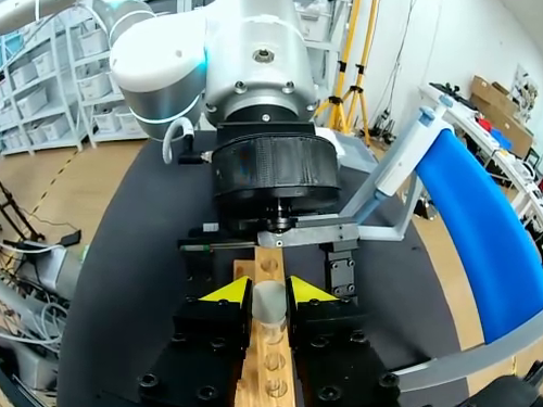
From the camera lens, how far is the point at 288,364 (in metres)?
0.193

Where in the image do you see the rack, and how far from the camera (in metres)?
[266, 377], 0.183 metres

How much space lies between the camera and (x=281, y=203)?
4.08 inches

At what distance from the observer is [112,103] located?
181.1cm

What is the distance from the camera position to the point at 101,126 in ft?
5.787

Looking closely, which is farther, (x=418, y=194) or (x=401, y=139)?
(x=418, y=194)

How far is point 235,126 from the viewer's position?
14.9cm

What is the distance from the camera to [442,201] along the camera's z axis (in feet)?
0.634

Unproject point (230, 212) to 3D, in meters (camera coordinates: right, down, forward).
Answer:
(-0.021, 0.005, 0.118)

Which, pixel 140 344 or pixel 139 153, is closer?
pixel 140 344

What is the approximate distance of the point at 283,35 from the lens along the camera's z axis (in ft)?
0.495

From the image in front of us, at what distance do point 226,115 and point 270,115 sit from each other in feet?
0.123

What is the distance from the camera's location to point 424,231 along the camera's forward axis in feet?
4.772

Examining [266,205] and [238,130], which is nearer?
[266,205]

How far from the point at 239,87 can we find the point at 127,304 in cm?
35.2

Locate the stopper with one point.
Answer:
(267, 302)

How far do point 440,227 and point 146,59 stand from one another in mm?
2030

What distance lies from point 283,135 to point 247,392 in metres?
0.298

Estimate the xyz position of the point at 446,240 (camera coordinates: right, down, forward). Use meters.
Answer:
(1.375, 0.303, 1.397)
